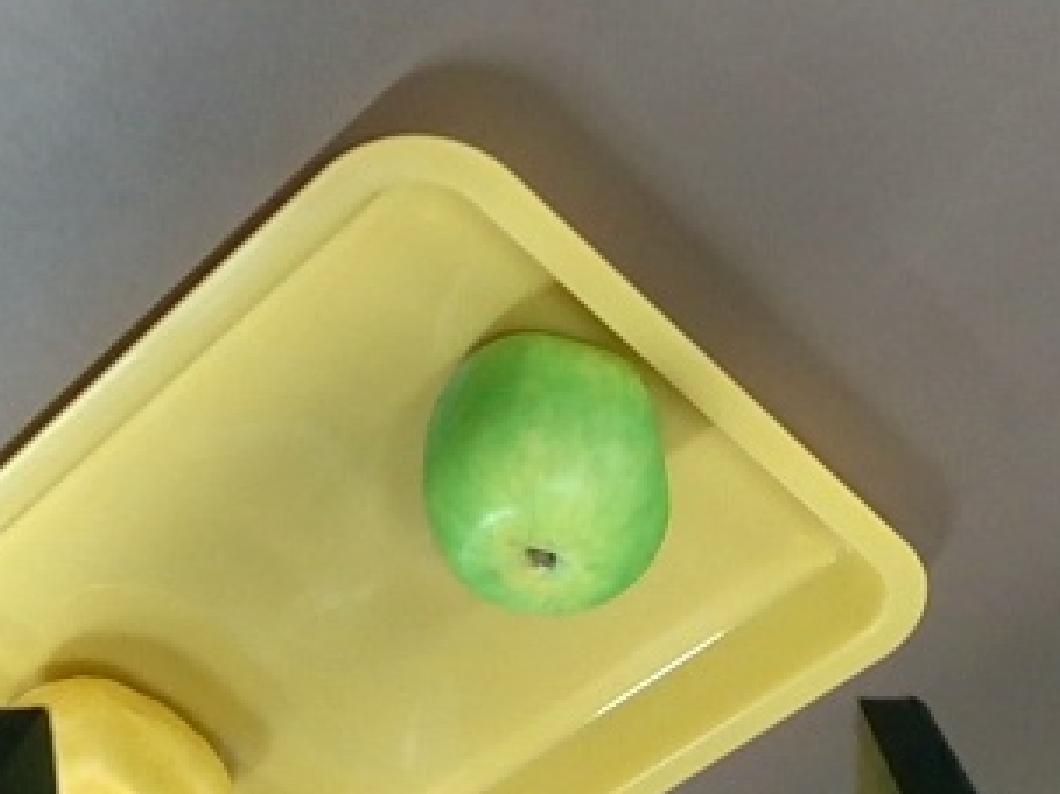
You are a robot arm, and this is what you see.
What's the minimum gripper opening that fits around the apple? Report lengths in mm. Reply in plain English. I'd put it at 72mm.
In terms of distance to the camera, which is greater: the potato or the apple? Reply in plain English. The potato is further away.
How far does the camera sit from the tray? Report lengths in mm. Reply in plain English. Around 474mm.
